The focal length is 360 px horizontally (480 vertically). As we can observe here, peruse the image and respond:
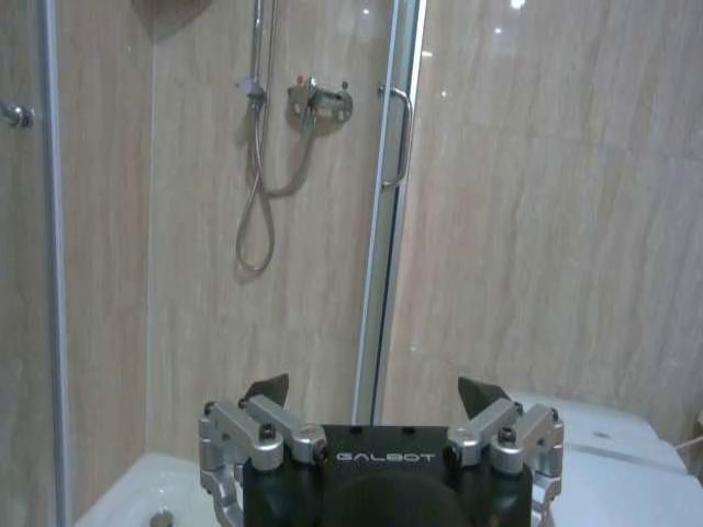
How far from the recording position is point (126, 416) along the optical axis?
1.236 metres

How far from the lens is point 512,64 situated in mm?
1108

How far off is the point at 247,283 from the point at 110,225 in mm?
429

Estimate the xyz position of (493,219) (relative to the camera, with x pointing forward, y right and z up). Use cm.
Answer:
(116.8, 44.4, 11.8)

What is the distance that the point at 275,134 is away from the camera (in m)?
1.192

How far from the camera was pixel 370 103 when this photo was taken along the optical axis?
3.753 feet

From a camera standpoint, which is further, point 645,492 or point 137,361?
point 137,361

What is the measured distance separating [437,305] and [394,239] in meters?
0.470

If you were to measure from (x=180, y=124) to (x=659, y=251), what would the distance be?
5.228 ft

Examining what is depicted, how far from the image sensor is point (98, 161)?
1.019 m

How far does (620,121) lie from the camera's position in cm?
110.3

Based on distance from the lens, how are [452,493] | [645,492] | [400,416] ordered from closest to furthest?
[452,493] → [645,492] → [400,416]

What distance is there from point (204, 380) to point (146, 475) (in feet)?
1.055

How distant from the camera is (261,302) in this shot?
125.4 cm

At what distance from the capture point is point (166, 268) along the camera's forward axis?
1264 millimetres

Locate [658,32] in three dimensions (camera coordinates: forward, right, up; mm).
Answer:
(1063, 891, 521)

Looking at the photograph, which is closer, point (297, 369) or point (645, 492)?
point (645, 492)

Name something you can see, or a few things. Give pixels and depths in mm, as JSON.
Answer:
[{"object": "shower door handle", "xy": [408, 130], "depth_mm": 771}]
